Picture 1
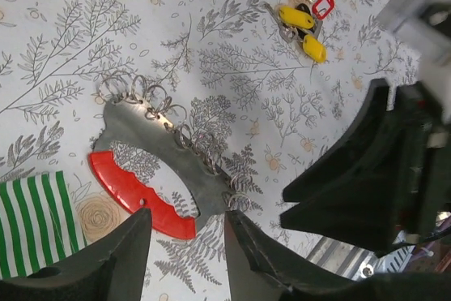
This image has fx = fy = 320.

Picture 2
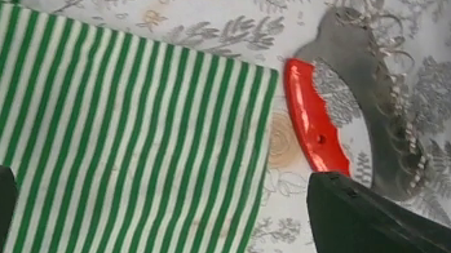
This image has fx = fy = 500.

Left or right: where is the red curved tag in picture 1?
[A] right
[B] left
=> B
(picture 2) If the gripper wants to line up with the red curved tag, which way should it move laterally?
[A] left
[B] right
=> B
